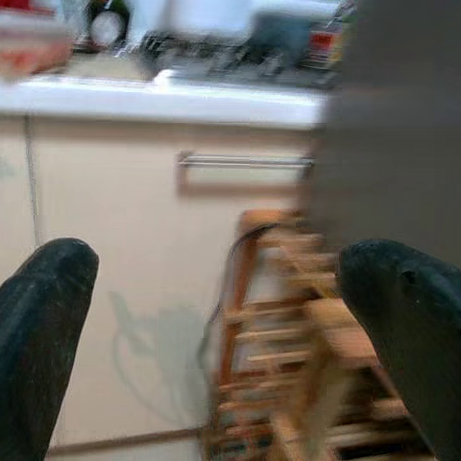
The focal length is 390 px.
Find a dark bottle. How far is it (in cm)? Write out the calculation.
Location: (108, 16)
Edges: (88, 24), (128, 24)
Size in the image = 128 − 88 = 40 px
Physical size ≈ 8.2 cm
Depth = focal length × physical size / size in the image = 390 × 8.2 / 40 = 79.9 cm
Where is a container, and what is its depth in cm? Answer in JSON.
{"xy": [3, 42], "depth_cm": 38.8}
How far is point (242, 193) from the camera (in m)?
0.505
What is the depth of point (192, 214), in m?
0.513
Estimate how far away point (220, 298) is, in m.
0.591
